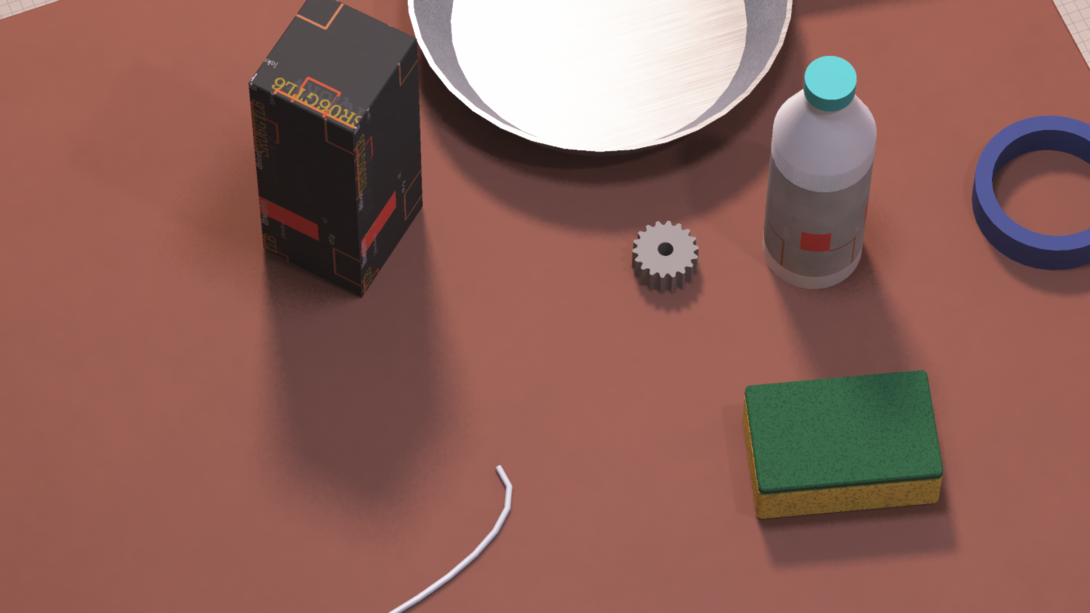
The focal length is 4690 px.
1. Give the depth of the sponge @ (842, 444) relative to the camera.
2.76 m
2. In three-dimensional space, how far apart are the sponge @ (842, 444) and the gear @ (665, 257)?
0.17 m
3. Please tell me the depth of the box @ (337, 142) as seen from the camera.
2.71 m
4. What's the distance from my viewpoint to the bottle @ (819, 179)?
2.75 m
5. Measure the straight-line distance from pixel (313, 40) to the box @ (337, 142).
0.06 m
